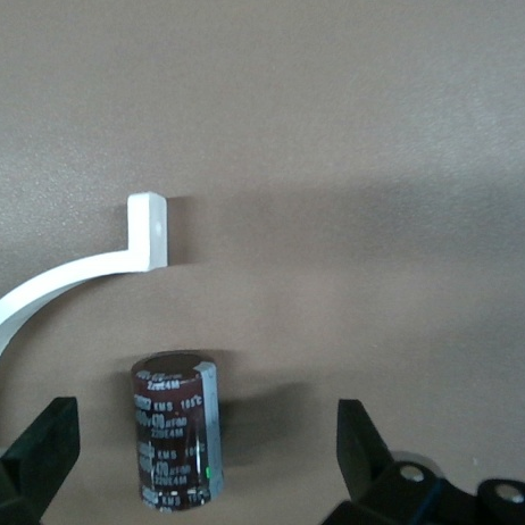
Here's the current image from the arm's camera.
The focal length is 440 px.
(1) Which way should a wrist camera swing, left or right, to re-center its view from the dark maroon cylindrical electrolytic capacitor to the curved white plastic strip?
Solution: Left
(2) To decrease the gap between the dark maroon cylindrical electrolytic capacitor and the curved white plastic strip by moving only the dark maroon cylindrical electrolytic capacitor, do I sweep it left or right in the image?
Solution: Left
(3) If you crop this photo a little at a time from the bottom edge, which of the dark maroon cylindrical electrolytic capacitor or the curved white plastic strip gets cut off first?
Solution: The dark maroon cylindrical electrolytic capacitor
